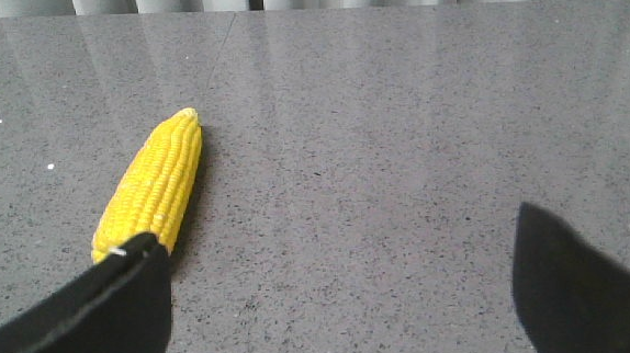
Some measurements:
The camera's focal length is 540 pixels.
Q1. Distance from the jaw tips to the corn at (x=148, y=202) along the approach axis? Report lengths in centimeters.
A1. 21.8

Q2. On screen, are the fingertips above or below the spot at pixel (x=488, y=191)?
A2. Below.

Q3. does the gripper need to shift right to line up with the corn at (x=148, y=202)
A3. No.

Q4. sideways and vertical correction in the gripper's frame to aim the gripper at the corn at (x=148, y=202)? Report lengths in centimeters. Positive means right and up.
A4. -12.8, -10.7

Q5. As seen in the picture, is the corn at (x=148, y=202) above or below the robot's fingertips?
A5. Above.

